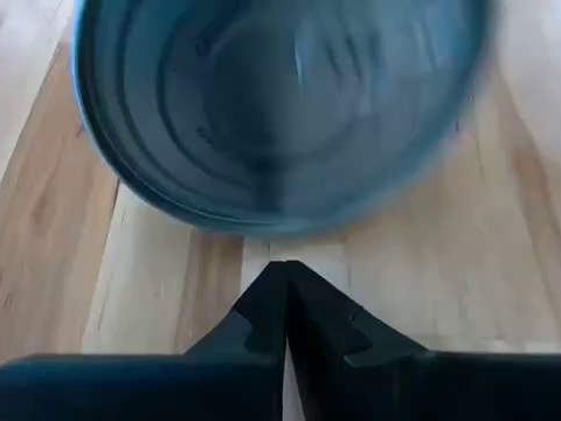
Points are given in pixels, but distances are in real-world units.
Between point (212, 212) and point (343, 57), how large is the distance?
0.214 ft

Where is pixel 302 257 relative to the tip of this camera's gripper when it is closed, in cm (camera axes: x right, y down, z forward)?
(0.4, -0.6, 0.6)

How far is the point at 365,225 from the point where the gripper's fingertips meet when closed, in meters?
0.031

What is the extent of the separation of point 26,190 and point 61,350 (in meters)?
0.058

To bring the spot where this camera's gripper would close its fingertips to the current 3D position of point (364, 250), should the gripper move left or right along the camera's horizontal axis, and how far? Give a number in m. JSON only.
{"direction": "right", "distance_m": 0.023}

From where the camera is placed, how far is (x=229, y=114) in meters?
0.120

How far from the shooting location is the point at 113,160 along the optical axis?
0.340 ft

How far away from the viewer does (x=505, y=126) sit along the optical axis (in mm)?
140

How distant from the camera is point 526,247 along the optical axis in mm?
119

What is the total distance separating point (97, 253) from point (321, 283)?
0.071m

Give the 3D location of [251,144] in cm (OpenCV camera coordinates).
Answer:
(-0.9, -2.1, 12.0)

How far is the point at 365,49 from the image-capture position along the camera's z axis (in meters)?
0.123

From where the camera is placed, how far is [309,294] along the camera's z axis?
0.082 m

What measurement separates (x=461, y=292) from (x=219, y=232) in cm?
7.3

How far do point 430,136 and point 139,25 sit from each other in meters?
0.094

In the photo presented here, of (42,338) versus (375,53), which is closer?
(42,338)

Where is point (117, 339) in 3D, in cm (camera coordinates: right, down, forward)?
(-4.6, 3.6, 10.3)

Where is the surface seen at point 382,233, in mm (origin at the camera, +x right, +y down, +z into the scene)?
(31, 7, 120)

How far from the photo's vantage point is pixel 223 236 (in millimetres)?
118

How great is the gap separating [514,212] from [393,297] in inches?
1.97

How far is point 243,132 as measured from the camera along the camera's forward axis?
0.395 ft

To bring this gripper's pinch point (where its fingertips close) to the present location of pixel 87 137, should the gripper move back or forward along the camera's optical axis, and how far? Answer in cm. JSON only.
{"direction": "forward", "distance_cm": 2.5}

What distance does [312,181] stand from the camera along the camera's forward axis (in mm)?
121
